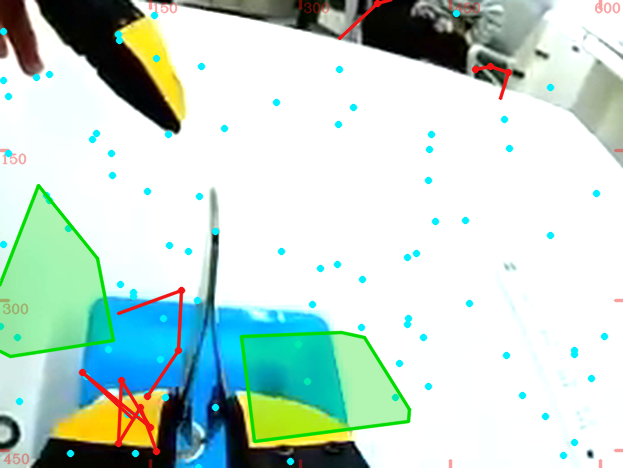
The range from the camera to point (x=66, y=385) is 222 mm.
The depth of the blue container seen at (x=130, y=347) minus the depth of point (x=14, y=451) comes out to 48 mm.
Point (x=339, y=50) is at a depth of 712 mm.
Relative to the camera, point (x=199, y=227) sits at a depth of 342 mm.
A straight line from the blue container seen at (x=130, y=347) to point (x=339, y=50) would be 608 mm long.
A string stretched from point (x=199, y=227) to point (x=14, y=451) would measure 204 mm.
